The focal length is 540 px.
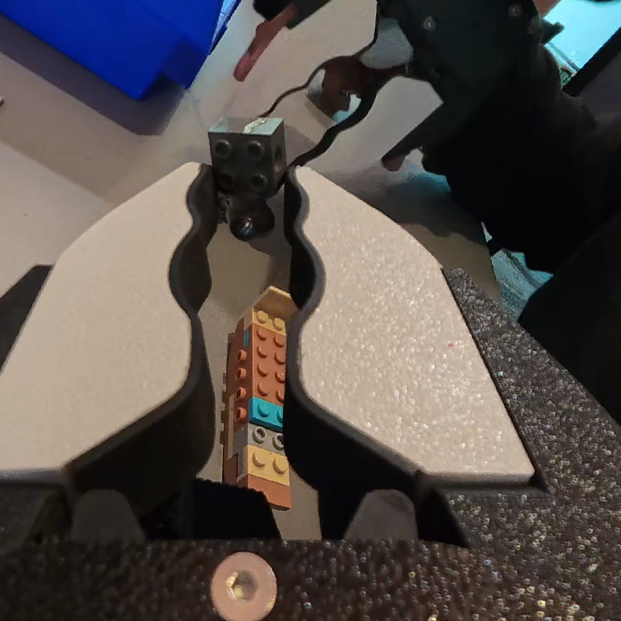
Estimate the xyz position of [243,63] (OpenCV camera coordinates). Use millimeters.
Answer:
(-36, -131, 266)

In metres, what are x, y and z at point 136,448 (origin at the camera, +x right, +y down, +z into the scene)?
(-0.022, 0.016, 0.068)

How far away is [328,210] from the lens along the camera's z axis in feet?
0.353

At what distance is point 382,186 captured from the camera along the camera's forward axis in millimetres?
432

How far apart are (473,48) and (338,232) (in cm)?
19.3

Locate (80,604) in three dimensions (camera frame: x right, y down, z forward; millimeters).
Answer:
(-21, 25, 51)

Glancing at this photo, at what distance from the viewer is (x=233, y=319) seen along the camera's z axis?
235mm

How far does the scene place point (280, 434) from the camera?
19.5 cm

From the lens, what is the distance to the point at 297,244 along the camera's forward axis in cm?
9.9

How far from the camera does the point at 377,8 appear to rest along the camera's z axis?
0.232m

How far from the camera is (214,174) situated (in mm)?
125

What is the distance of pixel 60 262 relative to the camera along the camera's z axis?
0.292 ft

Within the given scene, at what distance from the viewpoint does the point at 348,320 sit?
0.085 m

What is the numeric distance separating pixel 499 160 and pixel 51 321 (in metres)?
0.377
